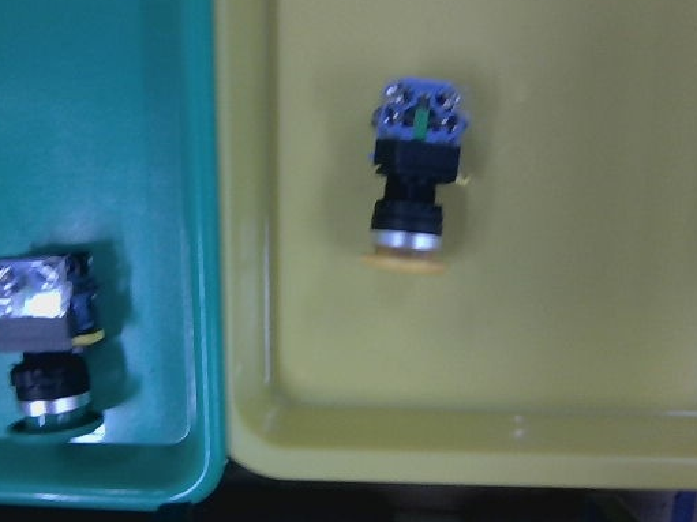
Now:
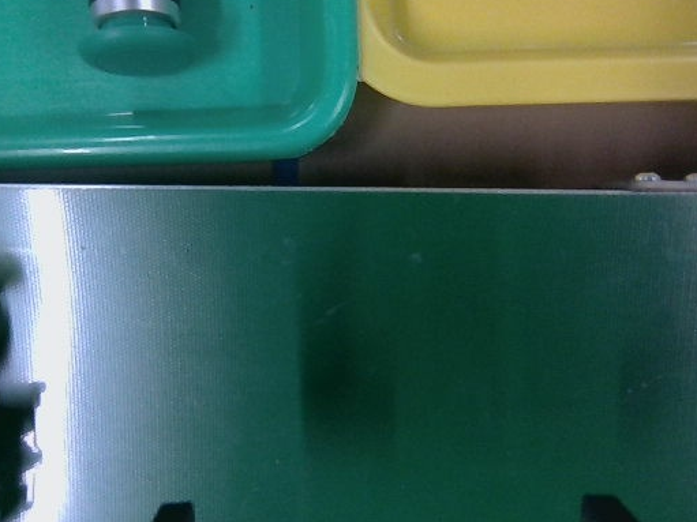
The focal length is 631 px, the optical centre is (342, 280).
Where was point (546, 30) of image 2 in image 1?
[391, 390]
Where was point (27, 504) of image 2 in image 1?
out of view
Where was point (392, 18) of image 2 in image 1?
[262, 390]
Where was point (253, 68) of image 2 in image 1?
[155, 415]
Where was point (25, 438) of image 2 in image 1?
out of view
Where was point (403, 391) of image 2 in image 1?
out of view
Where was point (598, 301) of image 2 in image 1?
out of view
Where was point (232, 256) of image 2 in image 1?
out of view
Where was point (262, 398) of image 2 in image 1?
out of view
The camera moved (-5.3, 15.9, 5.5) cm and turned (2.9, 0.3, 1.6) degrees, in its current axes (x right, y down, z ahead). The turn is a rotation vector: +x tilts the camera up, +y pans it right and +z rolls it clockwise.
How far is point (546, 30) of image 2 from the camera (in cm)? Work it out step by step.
Same point in image 1: (391, 390)
Lens distortion: small
With the camera's turn undone = (391, 390) rotated by (-2.9, -0.3, -1.6) degrees = (392, 422)
Shift in y = 422 - 30 = 392 px
Pixels from centre = 422 - 280 = 142 px
Depth = (focal length * move down - pixels from centre * move ahead) / shift = (631 * 15.9 - 142 * 5.5) / 392 = (10032.9 - 781) / 392 = 9251.9 / 392 = 23.6 cm
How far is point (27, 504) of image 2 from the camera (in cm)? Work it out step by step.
Same point in image 1: out of view, so can't triangulate
Estimated depth ≈ 19.2 cm
